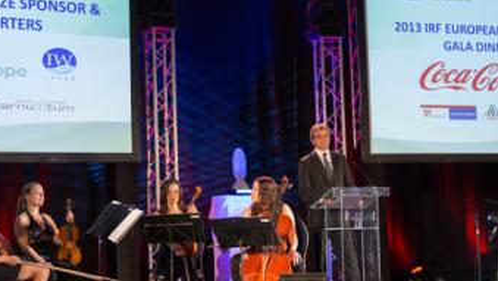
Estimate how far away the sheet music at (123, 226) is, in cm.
652.7
